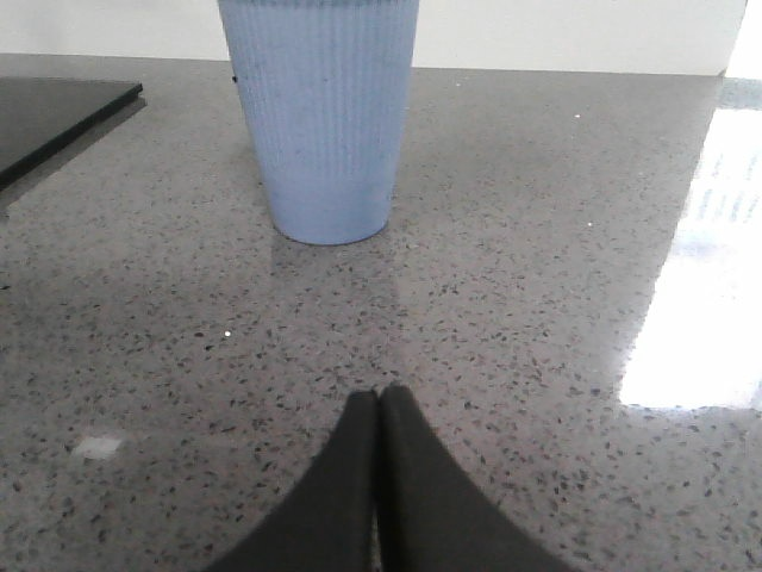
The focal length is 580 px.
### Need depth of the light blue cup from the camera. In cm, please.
Close to 21.2 cm.

